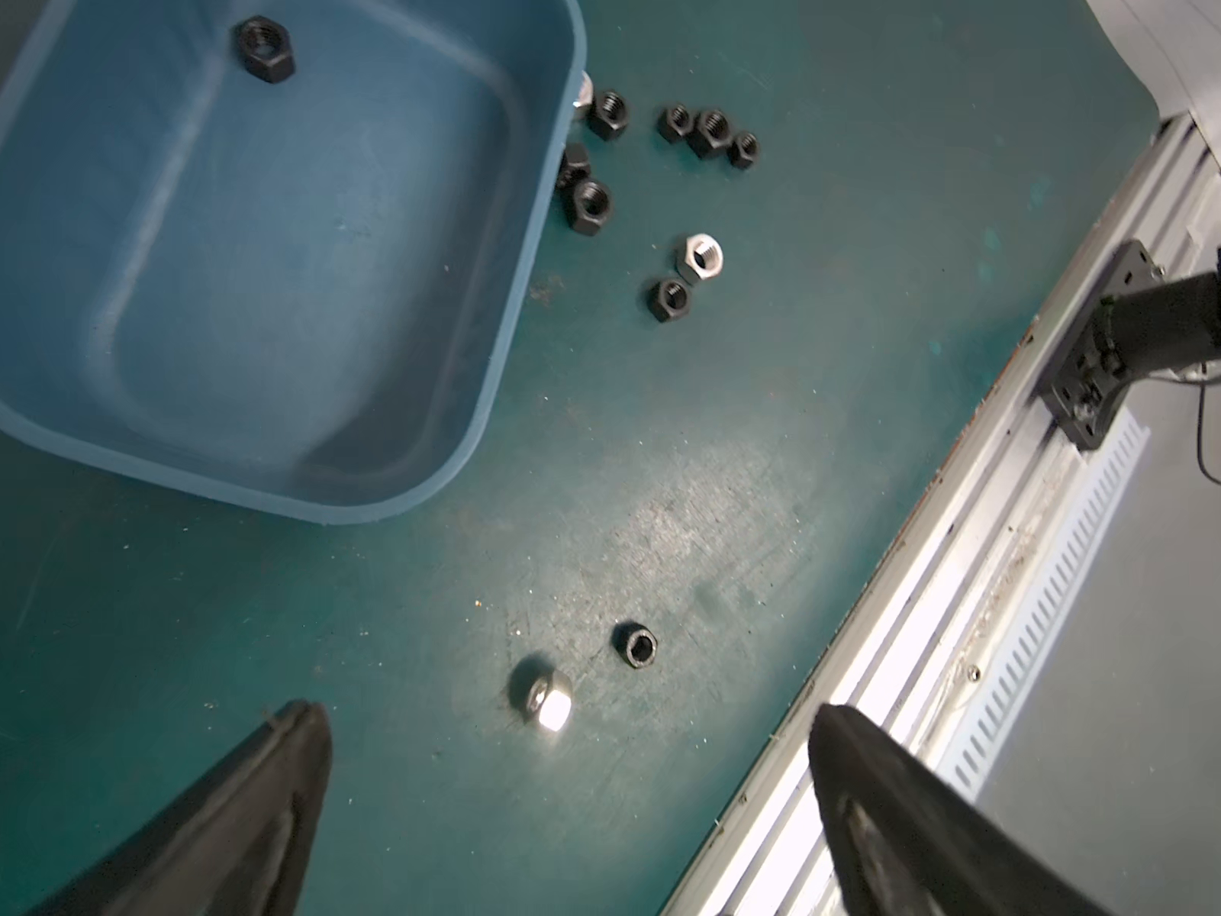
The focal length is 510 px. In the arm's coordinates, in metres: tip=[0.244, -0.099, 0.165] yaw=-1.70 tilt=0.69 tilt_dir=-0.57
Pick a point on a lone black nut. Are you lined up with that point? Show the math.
Lone black nut: pixel (633, 643)
Where the gripper would land, going straight down: (461, 607)
Offset right in the picture ≈ 0.088 m
Offset up in the picture ≈ -0.022 m
Picture right, in the arm's axes = (cos(yaw), sin(yaw)) = (cos(-1.70), sin(-1.70)) = (-0.129, -0.992)
Picture up, in the arm's axes = (-sin(yaw), cos(yaw)) = (0.992, -0.129)
Move = offset right · picture right + offset up · picture up = 0.088 · (-0.129, -0.992) + (-0.022) · (0.992, -0.129) = (-0.033, -0.084) m
Target = tip + move = (0.244, -0.099) + (-0.033, -0.084) = (0.211, -0.183) m
Distance to move = √((-0.033)² + (-0.084)²) = 0.090 m
Lined up (within 0.02 m)? 0.090 ≥ 0.02, so no
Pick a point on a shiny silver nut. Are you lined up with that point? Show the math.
Shiny silver nut: pixel (542, 696)
Where the gripper would land, going straight down: (461, 607)
Offset right in the picture ≈ 0.038 m
Offset up in the picture ≈ -0.039 m
Picture right, in the arm's axes = (cos(yaw), sin(yaw)) = (cos(-1.70), sin(-1.70)) = (-0.129, -0.992)
Picture up, in the arm's axes = (-sin(yaw), cos(yaw)) = (0.992, -0.129)
Move = offset right · picture right + offset up · picture up = 0.038 · (-0.129, -0.992) + (-0.039) · (0.992, -0.129) = (-0.044, -0.033) m
Target = tip + move = (0.244, -0.099) + (-0.044, -0.033) = (0.200, -0.132) m
Distance to move = √((-0.044)² + (-0.033)²) = 0.055 m
Lined up (within 0.02 m)? 0.055 ≥ 0.02, so no
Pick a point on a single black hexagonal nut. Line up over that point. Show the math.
Single black hexagonal nut: pixel (263, 47)
Where the gripper would land, going straight down: (461, 607)
Offset right in the picture ≈ -0.095 m
Offset up in the picture ≈ 0.236 m
Picture right, in the arm's axes = (cos(yaw), sin(yaw)) = (cos(-1.70), sin(-1.70)) = (-0.129, -0.992)
Picture up, in the arm's axes = (-sin(yaw), cos(yaw)) = (0.992, -0.129)
Move = offset right · picture right + offset up · picture up = -0.095 · (-0.129, -0.992) + 0.236 · (0.992, -0.129) = (0.246, 0.064) m
Target = tip + move = (0.244, -0.099) + (0.246, 0.064) = (0.490, -0.035) m
Distance to move = √(0.246² + 0.064²) = 0.254 m
Lined up already (within 0.02 m)? 0.254 ≥ 0.02, so no
